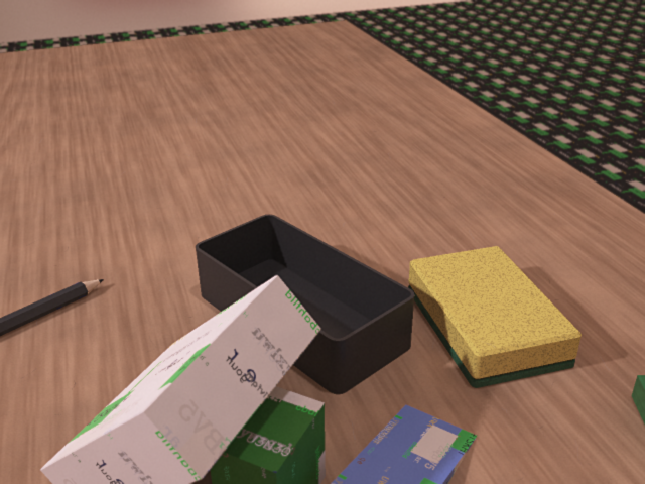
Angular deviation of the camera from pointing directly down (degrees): 59
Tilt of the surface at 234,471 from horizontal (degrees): 90
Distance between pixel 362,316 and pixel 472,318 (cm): 7.5
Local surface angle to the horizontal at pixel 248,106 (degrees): 0
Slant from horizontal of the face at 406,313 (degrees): 90
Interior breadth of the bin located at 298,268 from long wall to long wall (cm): 6.2
